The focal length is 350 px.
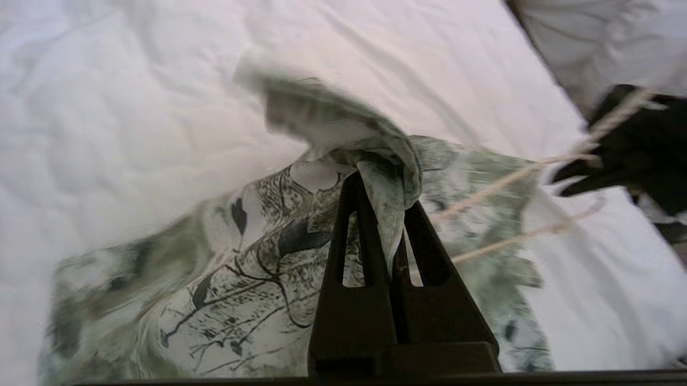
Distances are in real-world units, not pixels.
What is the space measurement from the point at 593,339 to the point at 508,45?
17.17 inches

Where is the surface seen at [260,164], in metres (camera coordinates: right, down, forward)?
(-0.094, -0.036, 0.387)

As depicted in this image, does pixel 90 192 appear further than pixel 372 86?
No

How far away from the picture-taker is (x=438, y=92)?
0.49 meters

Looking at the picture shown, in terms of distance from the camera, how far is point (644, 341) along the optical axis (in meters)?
0.44

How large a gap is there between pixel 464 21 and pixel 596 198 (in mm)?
329

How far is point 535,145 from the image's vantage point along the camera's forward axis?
507 millimetres

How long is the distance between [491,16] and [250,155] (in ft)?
1.47

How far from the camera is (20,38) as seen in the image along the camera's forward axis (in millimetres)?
378

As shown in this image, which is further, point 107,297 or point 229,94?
point 229,94

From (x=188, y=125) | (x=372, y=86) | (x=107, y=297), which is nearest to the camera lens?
(x=107, y=297)

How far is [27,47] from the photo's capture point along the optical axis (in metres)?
0.38

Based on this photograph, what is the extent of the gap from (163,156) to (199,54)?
0.14m

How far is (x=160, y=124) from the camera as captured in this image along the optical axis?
0.37 metres

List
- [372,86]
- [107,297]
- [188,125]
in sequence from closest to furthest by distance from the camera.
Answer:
[107,297]
[188,125]
[372,86]

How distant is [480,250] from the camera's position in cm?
41.4

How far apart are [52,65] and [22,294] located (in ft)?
0.79

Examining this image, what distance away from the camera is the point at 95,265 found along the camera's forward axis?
316 mm

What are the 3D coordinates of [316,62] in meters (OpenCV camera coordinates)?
(-0.038, -0.177, 0.454)

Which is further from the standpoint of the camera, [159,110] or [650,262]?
[650,262]

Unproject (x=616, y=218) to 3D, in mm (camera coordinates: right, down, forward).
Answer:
(383, 30, 488)

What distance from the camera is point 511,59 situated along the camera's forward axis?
548 millimetres

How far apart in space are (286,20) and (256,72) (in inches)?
3.74
